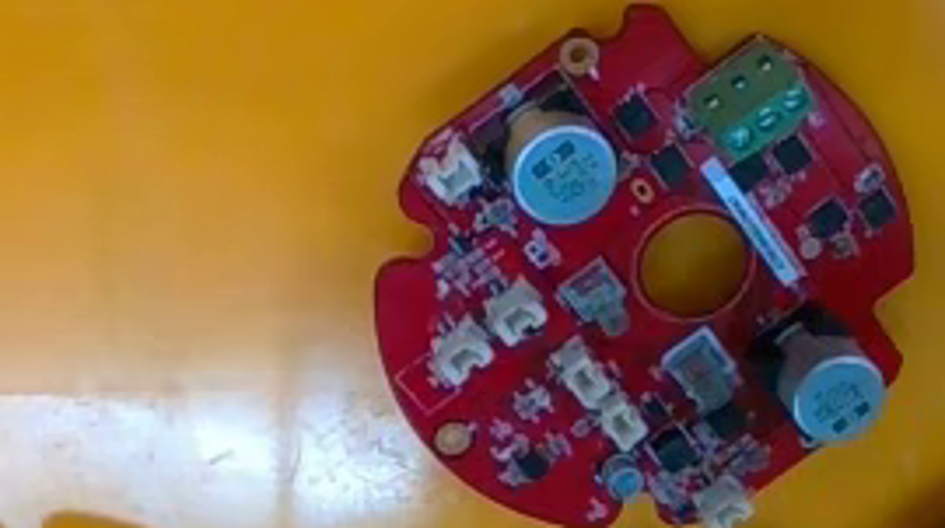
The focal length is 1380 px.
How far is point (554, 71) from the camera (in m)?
0.214
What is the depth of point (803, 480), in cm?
25.8
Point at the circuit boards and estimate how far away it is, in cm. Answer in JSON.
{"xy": [642, 267], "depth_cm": 23.0}
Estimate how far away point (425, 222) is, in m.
0.220
